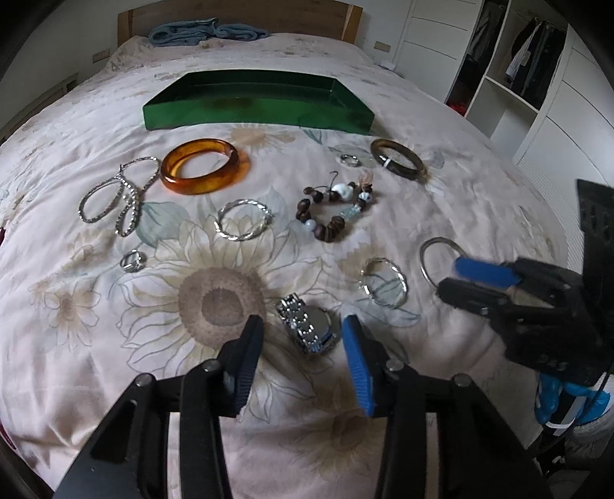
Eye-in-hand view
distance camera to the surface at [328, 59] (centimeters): 80.4
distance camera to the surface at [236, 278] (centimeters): 13.7
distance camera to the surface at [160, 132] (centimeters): 22.1
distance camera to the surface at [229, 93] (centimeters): 31.8
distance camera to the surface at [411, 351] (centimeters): 13.6
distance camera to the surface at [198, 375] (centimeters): 6.7
